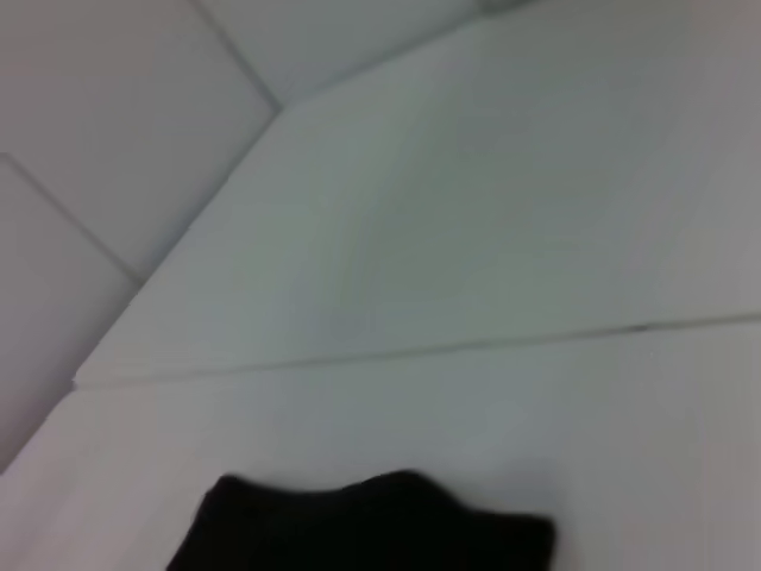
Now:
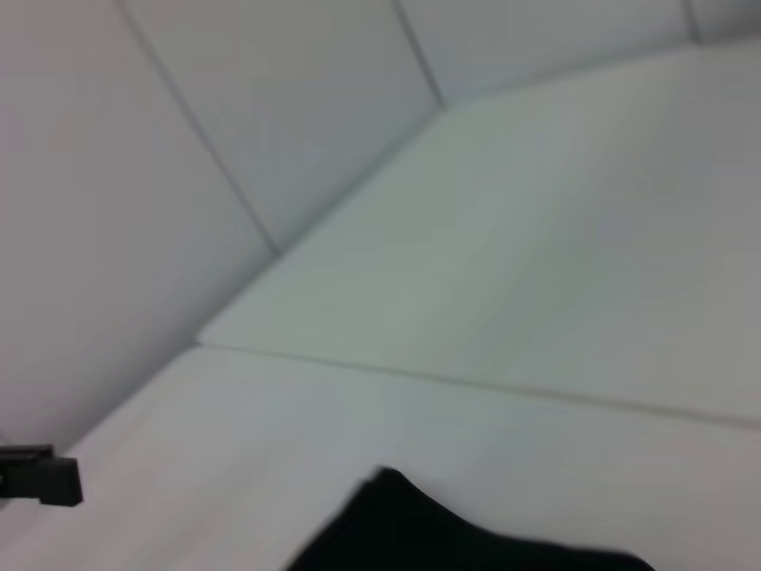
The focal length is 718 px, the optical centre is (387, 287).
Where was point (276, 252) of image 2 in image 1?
[138, 282]
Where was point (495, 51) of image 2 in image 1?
[314, 49]
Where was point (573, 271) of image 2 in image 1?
[398, 247]
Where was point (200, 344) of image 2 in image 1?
[74, 388]
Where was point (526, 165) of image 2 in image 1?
[355, 155]
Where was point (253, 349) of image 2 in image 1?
[124, 381]
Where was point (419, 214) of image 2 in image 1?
[266, 219]
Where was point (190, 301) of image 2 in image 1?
[58, 348]
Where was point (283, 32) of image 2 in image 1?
[98, 66]
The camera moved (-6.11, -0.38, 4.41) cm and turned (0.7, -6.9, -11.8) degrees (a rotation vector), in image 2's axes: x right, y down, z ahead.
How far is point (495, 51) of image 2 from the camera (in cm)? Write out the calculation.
In image 1: (314, 49)
Lens distortion: small
Without the rotation = (314, 49) rotated by (-0.7, 6.9, 11.8) degrees = (449, 58)
Shift in x = 449 - 495 = -46 px
Pixels from centre = 449 - 387 = 62 px
Depth = (focal length × move right - pixels from centre × move ahead) / shift = (718 × (-6.11) - 62 × 4.41) / (-46) = (-4386.98 - 273.42) / (-46) = -4660.4 / (-46) = 101.3 cm
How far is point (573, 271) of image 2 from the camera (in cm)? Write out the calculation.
In image 1: (398, 247)
Lens distortion: small
Without the rotation = (398, 247) rotated by (-0.7, 6.9, 11.8) degrees = (492, 267)
Shift in x = 492 - 573 = -81 px
Pixels from centre = 492 - 387 = 105 px
Depth = (focal length × move right - pixels from centre × move ahead) / shift = (718 × (-6.11) - 105 × 4.41) / (-81) = (-4386.98 - 463.05) / (-81) = -4850.03 / (-81) = 59.9 cm
